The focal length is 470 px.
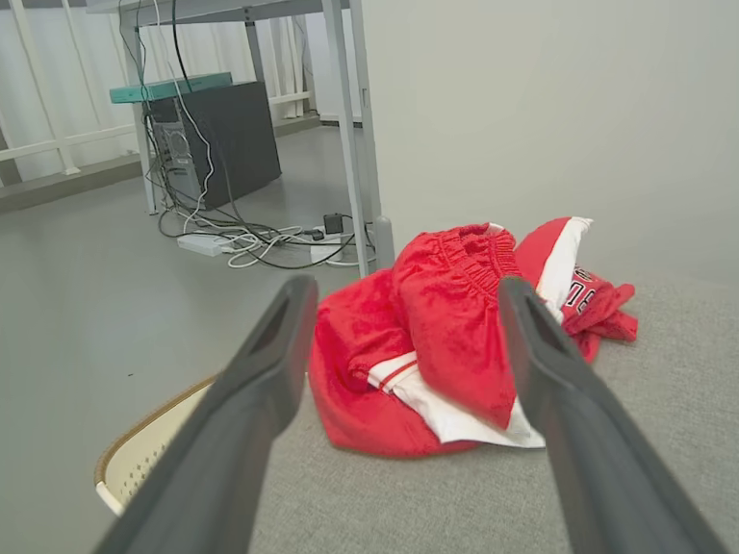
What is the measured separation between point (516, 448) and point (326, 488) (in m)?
0.114

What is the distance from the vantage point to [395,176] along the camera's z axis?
968 mm

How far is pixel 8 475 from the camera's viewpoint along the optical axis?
0.911 m

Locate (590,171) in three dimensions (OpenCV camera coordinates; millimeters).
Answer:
(354, -168, 712)

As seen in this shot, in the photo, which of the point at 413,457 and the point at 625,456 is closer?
the point at 625,456

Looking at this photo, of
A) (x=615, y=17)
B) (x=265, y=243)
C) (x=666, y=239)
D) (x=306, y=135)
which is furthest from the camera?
(x=306, y=135)

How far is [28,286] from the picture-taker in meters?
1.677

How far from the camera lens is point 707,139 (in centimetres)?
59.2

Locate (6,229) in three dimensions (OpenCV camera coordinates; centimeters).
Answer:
(-168.6, -22.4, 232.4)

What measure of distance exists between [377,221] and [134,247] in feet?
3.868

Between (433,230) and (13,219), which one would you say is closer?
(433,230)

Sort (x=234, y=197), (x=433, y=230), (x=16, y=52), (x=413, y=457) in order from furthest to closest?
(x=16, y=52)
(x=234, y=197)
(x=433, y=230)
(x=413, y=457)

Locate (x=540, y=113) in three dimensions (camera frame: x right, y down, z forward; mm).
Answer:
(276, -265, 723)

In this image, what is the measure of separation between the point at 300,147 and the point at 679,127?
8.196 ft

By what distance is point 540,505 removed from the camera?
0.787 ft

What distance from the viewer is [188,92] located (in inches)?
69.50

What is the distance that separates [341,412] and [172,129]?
1841mm

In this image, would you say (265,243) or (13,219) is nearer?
(265,243)

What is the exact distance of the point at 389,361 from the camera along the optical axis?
1.060 ft

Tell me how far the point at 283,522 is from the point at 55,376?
1.136 m

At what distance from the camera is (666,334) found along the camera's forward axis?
341 mm

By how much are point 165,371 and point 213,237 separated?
2.362ft

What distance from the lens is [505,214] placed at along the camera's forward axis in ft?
2.750
